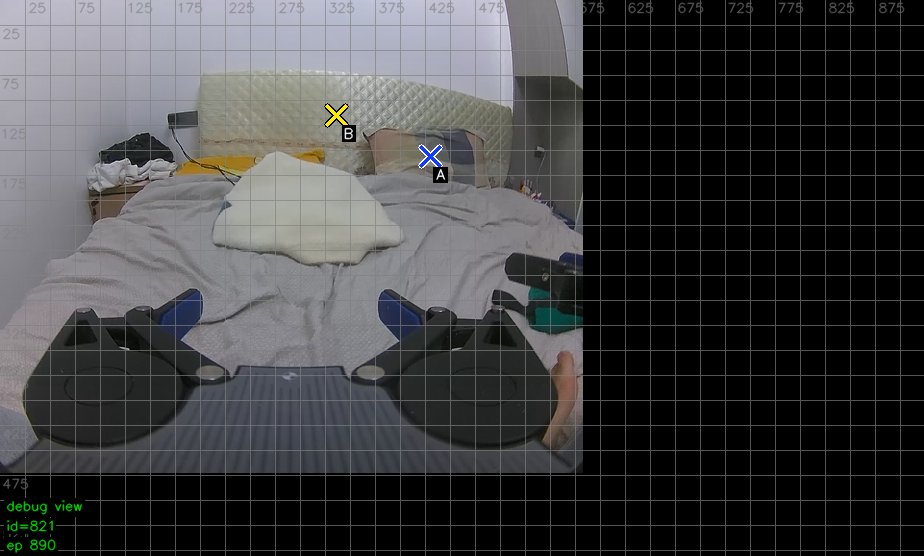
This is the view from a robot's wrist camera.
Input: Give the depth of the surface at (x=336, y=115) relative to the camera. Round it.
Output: 127 centimetres
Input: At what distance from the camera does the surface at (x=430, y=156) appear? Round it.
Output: 116 centimetres
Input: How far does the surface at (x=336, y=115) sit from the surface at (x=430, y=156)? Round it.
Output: 50 centimetres
